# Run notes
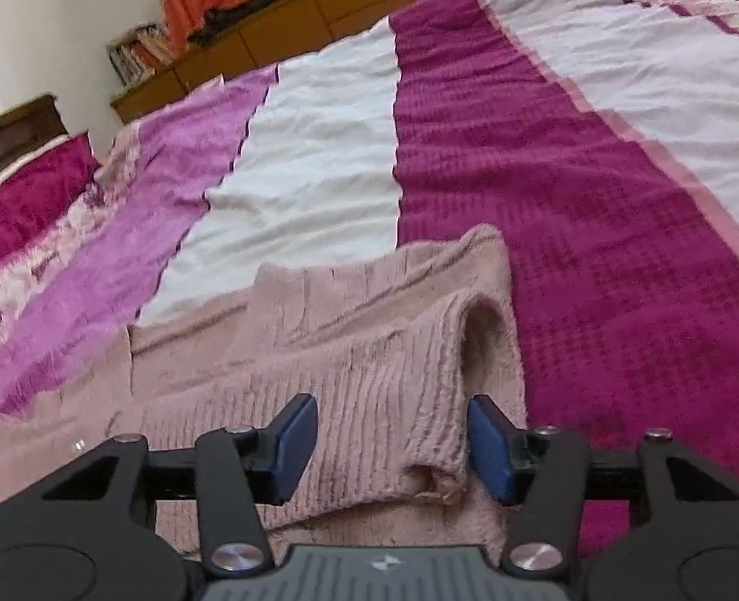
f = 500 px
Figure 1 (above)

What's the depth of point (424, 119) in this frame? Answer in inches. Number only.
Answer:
21.3
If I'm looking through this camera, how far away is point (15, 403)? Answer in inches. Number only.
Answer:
17.6
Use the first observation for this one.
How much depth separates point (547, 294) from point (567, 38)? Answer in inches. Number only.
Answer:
12.6
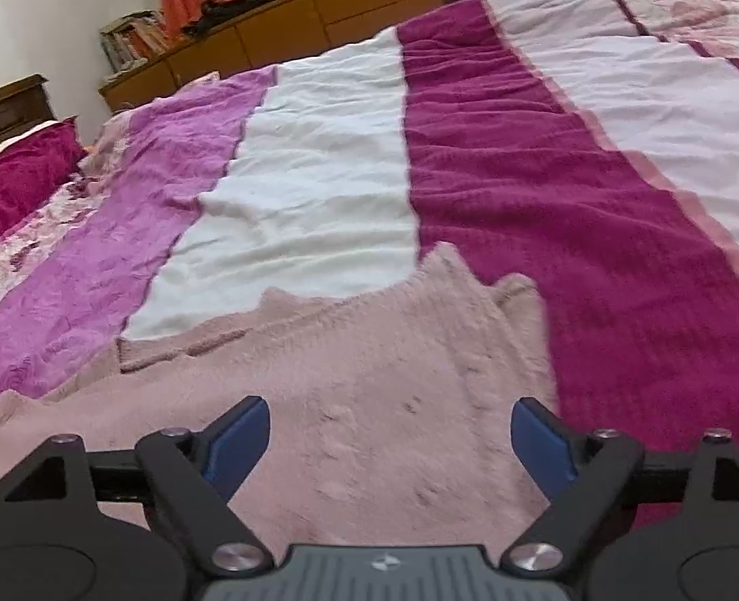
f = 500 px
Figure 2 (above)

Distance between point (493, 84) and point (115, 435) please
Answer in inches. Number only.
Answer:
23.9
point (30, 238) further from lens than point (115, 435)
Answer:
yes
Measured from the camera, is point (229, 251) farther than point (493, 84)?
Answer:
no
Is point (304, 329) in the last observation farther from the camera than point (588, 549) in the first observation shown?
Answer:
yes
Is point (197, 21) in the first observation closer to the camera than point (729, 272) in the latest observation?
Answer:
no
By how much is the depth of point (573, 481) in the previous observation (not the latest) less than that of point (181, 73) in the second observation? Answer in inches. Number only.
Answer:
83.2
